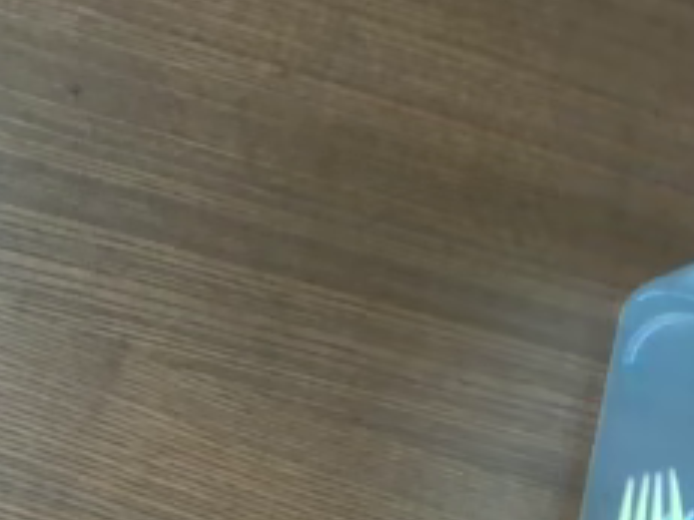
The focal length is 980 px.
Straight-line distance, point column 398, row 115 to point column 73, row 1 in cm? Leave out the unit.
11.1
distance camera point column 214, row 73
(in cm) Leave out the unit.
30.9
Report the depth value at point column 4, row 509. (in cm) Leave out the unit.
25.9
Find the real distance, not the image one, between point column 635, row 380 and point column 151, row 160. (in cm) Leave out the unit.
16.7
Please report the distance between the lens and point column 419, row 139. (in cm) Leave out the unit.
32.6
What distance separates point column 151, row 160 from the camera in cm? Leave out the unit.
29.6
